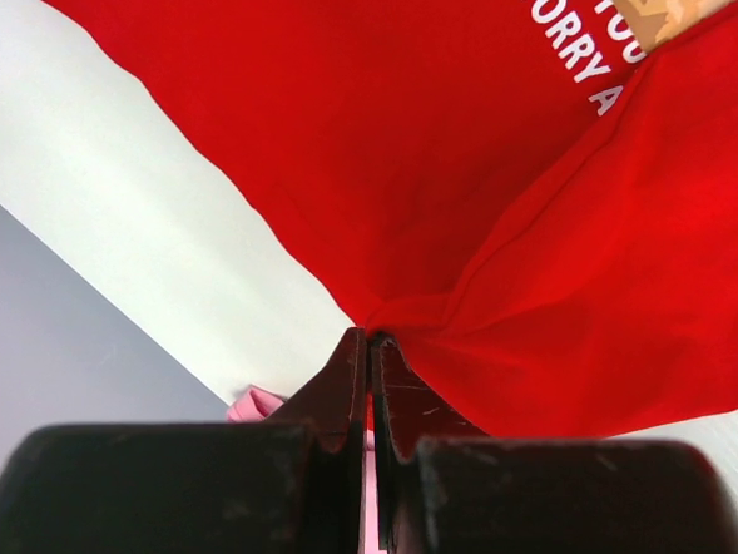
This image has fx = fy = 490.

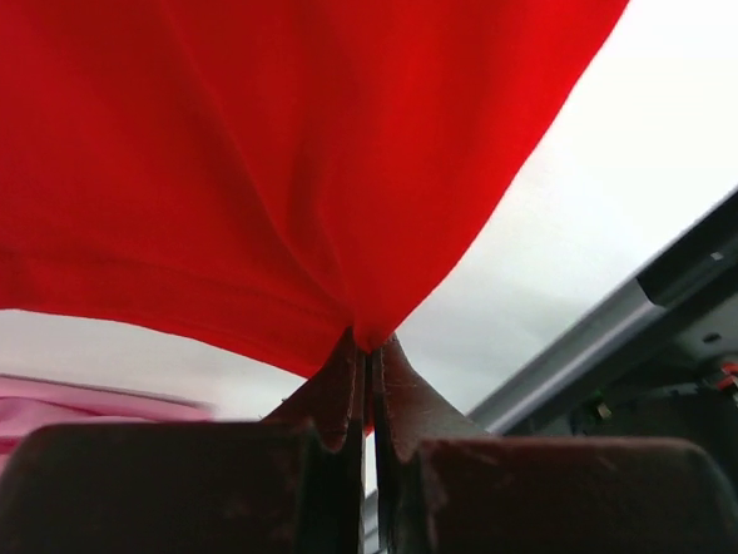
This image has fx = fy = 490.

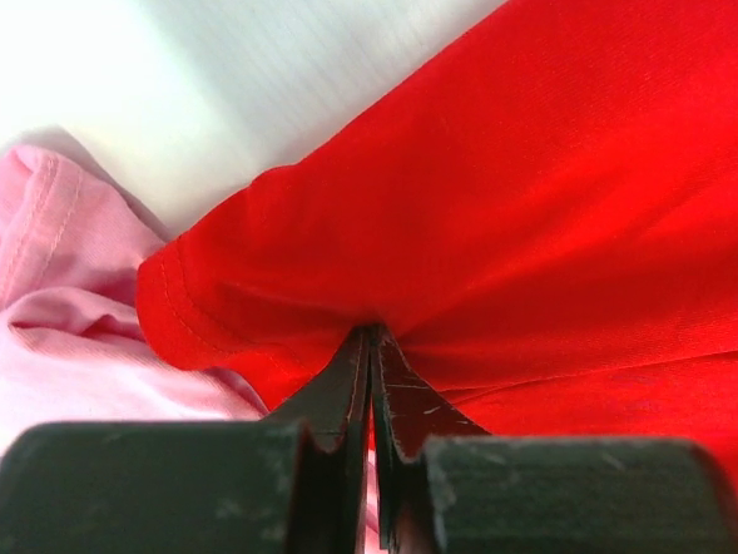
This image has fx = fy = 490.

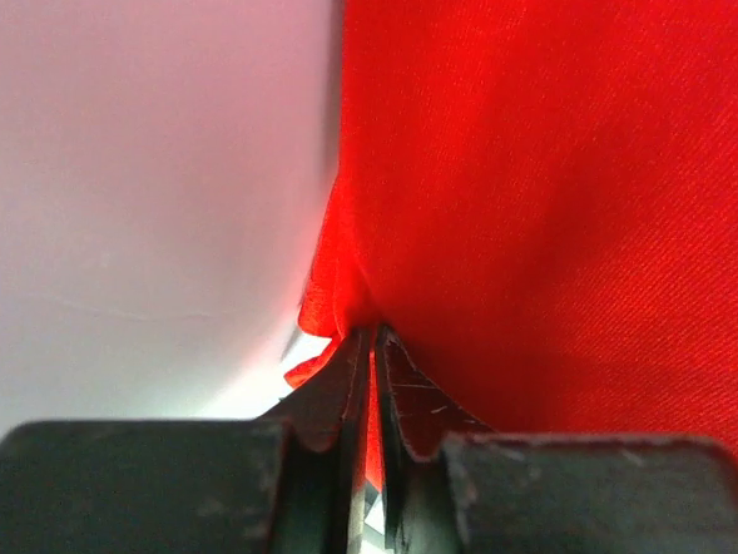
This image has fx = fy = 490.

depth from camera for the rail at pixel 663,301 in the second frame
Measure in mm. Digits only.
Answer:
179
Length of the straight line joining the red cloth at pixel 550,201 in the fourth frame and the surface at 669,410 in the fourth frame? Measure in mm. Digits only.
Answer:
52
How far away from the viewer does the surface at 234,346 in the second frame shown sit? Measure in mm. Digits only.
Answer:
175
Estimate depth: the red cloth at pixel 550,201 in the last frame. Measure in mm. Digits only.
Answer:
107
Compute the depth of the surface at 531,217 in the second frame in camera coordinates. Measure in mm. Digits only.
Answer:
145
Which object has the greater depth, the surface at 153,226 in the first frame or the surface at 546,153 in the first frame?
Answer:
surface at 153,226 in the first frame
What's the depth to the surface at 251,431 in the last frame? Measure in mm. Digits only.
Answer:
34
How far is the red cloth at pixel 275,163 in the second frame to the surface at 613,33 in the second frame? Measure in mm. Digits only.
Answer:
84
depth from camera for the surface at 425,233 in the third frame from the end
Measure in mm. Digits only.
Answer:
142
